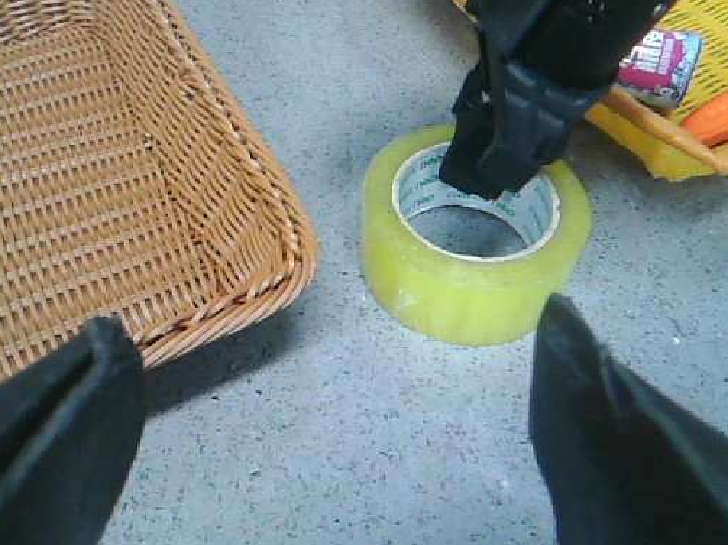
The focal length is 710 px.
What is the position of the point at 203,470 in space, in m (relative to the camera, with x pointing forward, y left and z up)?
(0.307, 0.068, -0.083)

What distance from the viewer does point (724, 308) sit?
370mm

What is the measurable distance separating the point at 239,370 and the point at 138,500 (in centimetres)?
6.9

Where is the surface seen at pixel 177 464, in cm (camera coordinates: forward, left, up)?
(30.8, 7.9, -8.1)

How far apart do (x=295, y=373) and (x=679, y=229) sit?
0.753ft

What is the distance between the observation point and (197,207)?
36.8 centimetres

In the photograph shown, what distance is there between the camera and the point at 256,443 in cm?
31.6

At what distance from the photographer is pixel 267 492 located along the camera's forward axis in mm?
303

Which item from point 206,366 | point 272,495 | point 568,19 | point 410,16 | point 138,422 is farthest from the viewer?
point 410,16

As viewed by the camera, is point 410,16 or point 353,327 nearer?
point 353,327

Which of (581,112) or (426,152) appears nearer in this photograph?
(581,112)

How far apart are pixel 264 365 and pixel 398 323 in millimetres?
70

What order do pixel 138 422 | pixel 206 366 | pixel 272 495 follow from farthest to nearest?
pixel 206 366
pixel 272 495
pixel 138 422

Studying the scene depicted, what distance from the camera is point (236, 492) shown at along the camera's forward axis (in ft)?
0.992

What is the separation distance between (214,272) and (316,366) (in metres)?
0.070

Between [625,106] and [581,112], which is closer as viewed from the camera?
[581,112]

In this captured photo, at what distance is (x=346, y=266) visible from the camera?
0.377 meters

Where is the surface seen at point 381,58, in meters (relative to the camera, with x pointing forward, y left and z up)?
(0.490, -0.012, 0.151)

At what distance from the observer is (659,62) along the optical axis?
1.370 feet

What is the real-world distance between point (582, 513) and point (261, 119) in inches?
15.06

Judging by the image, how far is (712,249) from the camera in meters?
0.393

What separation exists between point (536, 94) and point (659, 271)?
15.4 centimetres

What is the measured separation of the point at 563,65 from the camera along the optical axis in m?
0.280
